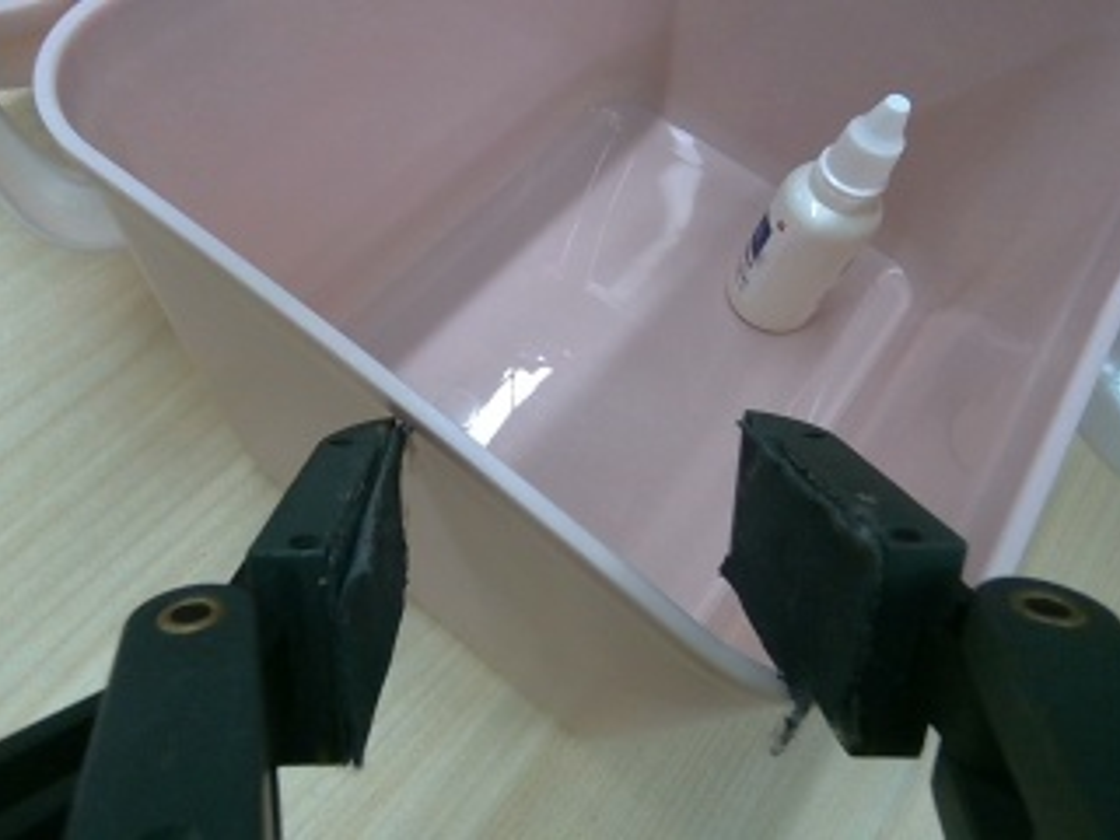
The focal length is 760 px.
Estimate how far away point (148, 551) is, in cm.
20.8
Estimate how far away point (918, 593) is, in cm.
6.9
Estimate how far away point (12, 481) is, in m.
0.213
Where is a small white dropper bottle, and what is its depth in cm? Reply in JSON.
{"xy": [817, 222], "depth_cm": 21.8}
